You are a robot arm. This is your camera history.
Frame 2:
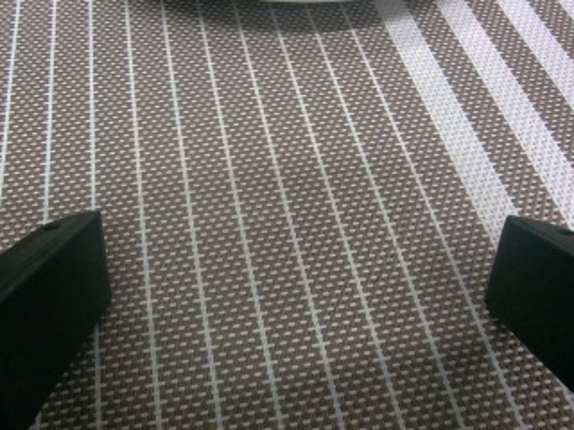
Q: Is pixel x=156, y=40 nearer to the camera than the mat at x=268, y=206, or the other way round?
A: the mat at x=268, y=206
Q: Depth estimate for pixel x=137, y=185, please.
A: about 4.1 in
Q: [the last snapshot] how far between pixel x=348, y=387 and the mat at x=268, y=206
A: about 1.9 in
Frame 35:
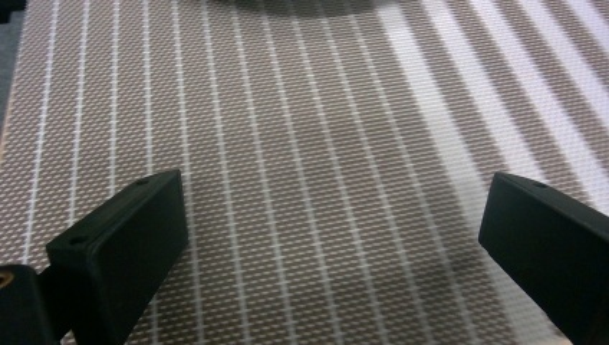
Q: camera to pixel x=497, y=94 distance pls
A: about 4.9 in
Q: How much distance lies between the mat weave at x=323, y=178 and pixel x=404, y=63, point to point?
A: about 2.4 in
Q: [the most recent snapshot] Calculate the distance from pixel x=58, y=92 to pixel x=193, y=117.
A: about 2.1 in
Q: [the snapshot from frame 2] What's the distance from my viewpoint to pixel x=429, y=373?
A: about 3.5 in
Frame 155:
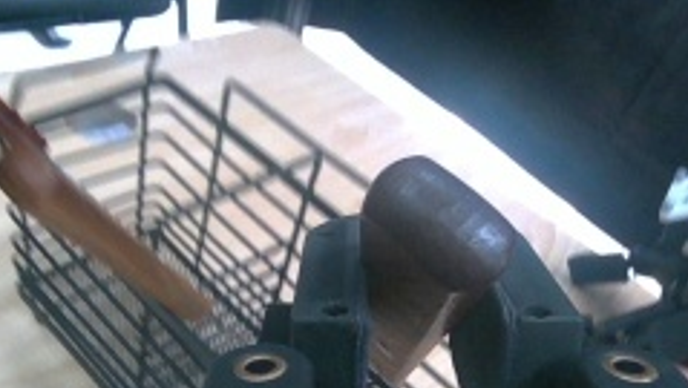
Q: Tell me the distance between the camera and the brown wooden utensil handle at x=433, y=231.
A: about 3.2 in
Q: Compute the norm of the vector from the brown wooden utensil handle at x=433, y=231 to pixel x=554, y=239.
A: about 17.8 in
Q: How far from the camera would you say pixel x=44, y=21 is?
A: about 35.7 in
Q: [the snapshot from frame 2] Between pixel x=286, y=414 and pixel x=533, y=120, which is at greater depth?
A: pixel x=533, y=120
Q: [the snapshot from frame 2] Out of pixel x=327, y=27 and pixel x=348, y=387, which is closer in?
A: pixel x=348, y=387
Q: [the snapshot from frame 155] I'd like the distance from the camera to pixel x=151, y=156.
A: about 17.6 in
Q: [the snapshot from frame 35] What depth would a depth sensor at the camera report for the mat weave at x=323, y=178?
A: about 4.2 in
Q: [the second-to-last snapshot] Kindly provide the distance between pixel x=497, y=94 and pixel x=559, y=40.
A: about 1.8 in
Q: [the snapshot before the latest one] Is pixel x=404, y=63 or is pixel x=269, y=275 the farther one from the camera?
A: pixel x=404, y=63
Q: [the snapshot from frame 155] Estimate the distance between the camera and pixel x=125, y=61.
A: about 20.8 in
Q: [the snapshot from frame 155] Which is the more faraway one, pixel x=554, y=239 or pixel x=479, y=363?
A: pixel x=554, y=239
